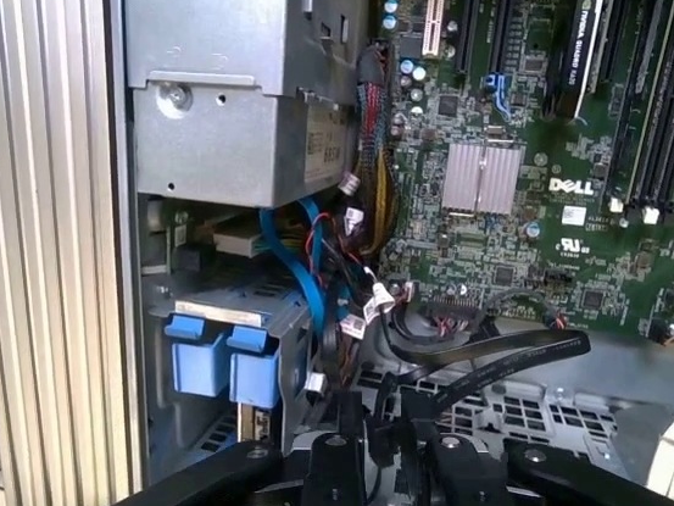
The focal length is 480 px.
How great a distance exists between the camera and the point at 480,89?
0.965 ft

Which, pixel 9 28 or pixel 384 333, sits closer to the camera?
pixel 384 333

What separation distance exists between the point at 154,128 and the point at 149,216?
0.046 metres

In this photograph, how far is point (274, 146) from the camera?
0.188 m

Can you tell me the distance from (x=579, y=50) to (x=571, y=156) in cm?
8.9

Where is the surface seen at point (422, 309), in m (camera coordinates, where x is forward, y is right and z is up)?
(0.349, 0.062, -0.041)

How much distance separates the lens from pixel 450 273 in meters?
0.327

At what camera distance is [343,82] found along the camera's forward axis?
25.8 cm

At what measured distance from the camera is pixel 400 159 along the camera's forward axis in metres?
0.317

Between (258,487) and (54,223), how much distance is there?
40.1 centimetres

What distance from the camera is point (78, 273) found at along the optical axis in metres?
0.431

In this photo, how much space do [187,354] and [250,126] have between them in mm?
112

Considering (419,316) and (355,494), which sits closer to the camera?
(355,494)

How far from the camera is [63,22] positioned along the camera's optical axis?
0.380m

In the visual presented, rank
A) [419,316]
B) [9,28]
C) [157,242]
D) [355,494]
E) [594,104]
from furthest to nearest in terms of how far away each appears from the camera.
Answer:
[9,28]
[419,316]
[594,104]
[157,242]
[355,494]

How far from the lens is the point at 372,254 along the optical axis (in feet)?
0.927

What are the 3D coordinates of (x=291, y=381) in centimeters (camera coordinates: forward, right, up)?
(24.4, -2.3, -6.5)

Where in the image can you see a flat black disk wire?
(501, 365)
